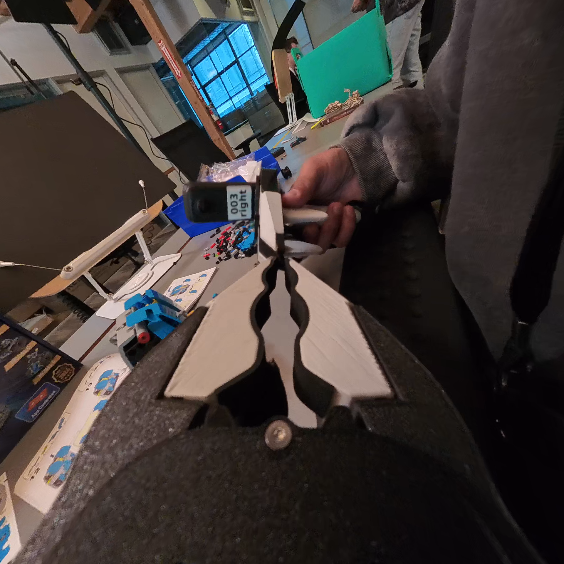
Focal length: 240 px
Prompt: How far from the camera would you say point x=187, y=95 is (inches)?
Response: Looks like 148.4 in.

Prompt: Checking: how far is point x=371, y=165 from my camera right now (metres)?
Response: Close to 0.256 m.

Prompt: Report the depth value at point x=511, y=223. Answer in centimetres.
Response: Roughly 11.5 cm.

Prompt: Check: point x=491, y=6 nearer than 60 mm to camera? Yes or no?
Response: No.

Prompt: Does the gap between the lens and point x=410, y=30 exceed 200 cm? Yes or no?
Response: No.

